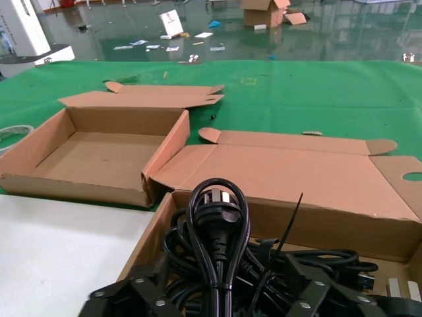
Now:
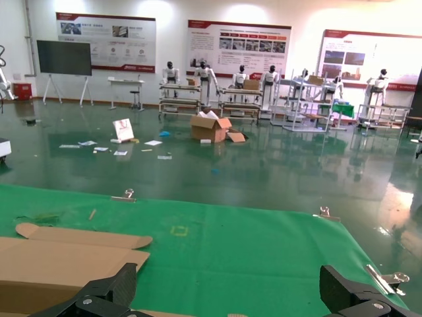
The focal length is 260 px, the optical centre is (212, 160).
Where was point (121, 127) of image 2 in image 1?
[169, 20]
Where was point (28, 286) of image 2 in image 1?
[131, 110]
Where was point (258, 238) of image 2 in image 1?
[330, 82]
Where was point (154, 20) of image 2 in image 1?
out of view
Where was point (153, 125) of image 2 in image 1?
[201, 18]
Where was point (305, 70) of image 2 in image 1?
out of view
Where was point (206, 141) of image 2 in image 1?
[260, 27]
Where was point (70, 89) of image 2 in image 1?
out of view
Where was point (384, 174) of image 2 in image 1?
out of view
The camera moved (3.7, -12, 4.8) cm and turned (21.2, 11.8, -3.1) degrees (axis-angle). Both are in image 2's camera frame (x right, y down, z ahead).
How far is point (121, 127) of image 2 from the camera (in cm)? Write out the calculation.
Same point in image 1: (169, 20)
Lens distortion: small
Corrected for the turn = (169, 20) rotated by (-21.2, -11.8, 3.1) degrees = (124, 121)
Parallax in y = 121 - 127 = -6 px, too small to triangulate
Depth ~ 404.9 cm
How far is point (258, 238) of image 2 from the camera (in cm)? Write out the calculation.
Same point in image 1: (330, 82)
Lens distortion: small
Corrected for the turn = (330, 82) rotated by (-21.2, -11.8, 3.1) degrees = (268, 187)
Parallax in y = 187 - 238 = -51 px
Pixels from centre = 187 - 160 = 27 px
Depth = (focal length * move down - pixels from centre * move ahead) / parallax = (260 * (-12) - 27 * 4.8) / (-51) = (-3120 - 129.6) / (-51) = -3249.6 / (-51) = 63.7 cm
